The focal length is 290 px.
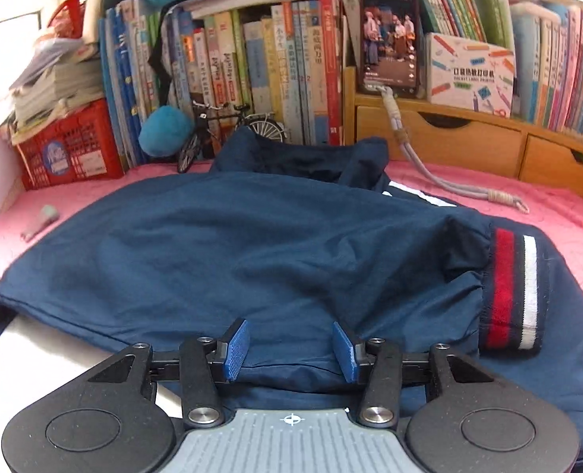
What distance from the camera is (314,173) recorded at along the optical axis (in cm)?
32.3

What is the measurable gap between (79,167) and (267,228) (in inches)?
18.19

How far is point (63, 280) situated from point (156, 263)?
7.1 cm

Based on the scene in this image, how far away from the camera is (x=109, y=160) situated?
1.359 feet

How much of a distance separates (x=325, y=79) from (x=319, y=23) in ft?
0.261

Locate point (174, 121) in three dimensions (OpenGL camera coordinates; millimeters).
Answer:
(-161, 163, -370)

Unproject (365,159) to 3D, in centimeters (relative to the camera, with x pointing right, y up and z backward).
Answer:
(6.7, 7.1, -25.9)

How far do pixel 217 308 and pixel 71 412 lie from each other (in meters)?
0.107

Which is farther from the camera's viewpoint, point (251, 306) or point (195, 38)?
point (195, 38)

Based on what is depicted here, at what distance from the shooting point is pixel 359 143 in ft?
0.880

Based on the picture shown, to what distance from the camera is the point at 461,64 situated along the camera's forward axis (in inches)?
10.65

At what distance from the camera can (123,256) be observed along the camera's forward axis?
6.57 inches

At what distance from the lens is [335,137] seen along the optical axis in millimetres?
370

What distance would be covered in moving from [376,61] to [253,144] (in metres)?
0.203

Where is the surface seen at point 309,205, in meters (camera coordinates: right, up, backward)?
(0.013, 0.023, -0.220)

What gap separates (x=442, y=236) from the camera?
167 millimetres

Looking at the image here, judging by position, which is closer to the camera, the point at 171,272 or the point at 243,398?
the point at 243,398

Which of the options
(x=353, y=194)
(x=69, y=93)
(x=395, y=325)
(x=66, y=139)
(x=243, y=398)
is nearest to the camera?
(x=243, y=398)

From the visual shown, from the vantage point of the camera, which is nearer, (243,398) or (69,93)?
(243,398)

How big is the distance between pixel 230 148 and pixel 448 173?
0.258 metres

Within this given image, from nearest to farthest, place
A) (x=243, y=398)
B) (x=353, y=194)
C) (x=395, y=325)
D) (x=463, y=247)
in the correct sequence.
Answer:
(x=243, y=398), (x=395, y=325), (x=463, y=247), (x=353, y=194)

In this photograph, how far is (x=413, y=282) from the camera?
16.4 cm

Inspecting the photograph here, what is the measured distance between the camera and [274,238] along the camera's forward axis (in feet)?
0.665
